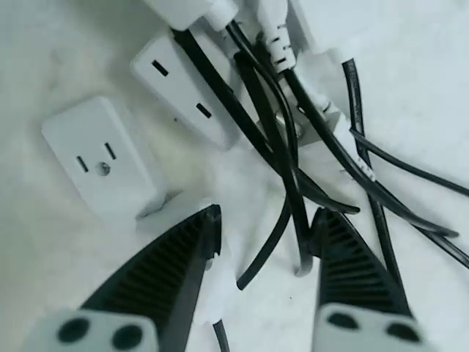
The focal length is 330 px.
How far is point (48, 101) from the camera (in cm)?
13.4
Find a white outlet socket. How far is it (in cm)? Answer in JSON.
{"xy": [99, 157], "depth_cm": 12.7}
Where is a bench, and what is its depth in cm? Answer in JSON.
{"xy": [410, 66], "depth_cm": 14.5}
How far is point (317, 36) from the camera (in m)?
0.120
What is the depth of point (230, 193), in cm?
15.0
